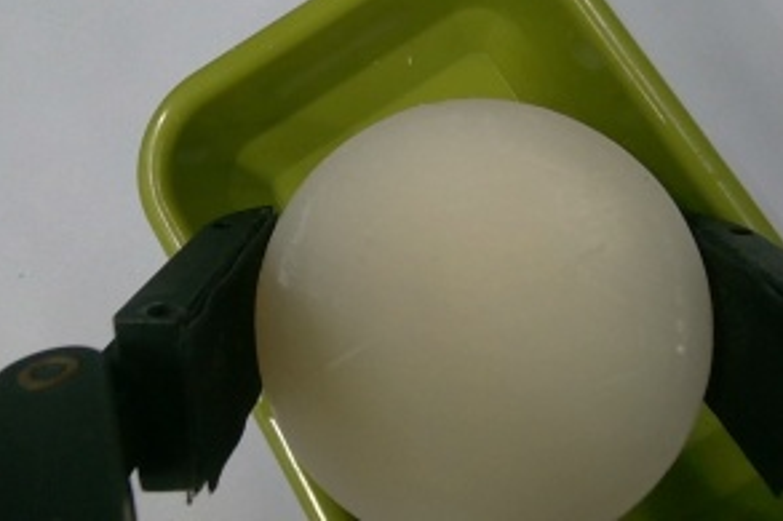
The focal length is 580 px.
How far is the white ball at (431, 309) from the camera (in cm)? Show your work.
Real size: about 6.2 cm
Endpoints: (257, 309), (709, 309)
Apparent size = 709 - 257 = 452 px
Distance from the camera = focal length * real size / apparent size = 580 * 6.2 / 452 = 8.0 cm
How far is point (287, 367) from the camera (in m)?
0.08
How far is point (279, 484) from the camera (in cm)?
13.2
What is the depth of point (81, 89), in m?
0.15
